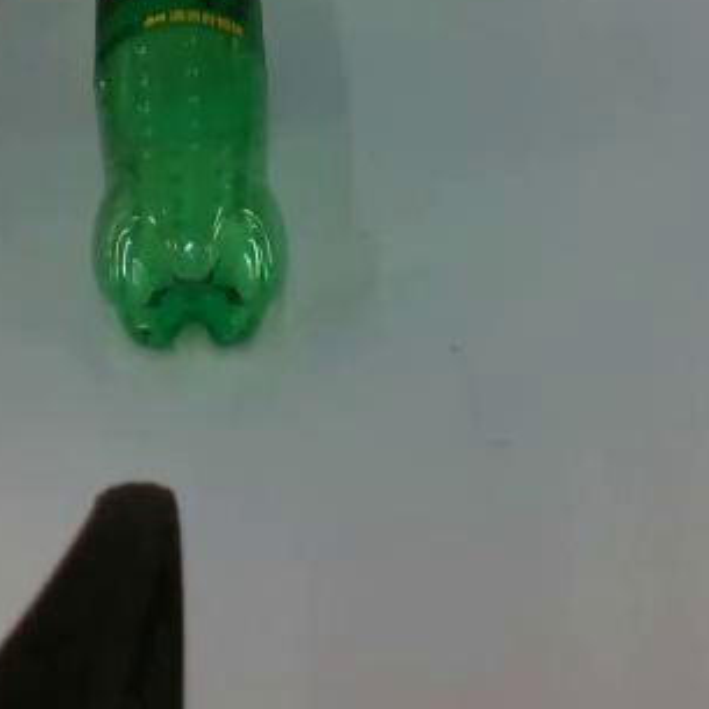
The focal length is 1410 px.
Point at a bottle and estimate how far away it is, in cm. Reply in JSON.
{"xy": [189, 238], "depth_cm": 43.8}
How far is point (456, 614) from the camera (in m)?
0.402
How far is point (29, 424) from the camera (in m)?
0.446
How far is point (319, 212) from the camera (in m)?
0.499
